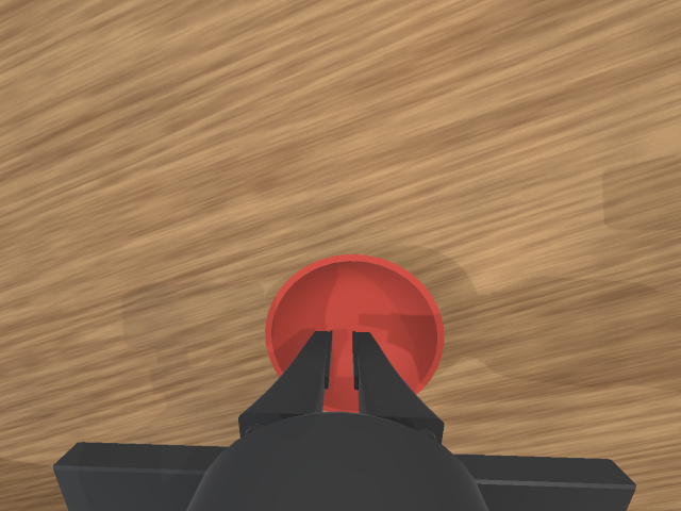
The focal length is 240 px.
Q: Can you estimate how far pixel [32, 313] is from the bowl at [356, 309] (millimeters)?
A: The actual distance between the bowl at [356, 309] and pixel [32, 313] is close to 201 mm.
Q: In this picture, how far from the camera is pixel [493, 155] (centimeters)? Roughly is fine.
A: The estimated depth of pixel [493, 155] from the camera is 12 cm.
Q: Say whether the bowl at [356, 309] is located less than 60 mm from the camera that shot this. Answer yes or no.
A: no
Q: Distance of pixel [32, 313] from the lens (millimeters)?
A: Pixel [32, 313] lies at roughly 150 mm from the camera.
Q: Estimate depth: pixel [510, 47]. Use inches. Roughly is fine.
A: The distance from the camera to pixel [510, 47] is 4 in.
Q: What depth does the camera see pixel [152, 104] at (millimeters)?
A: Pixel [152, 104] lies at roughly 120 mm from the camera.
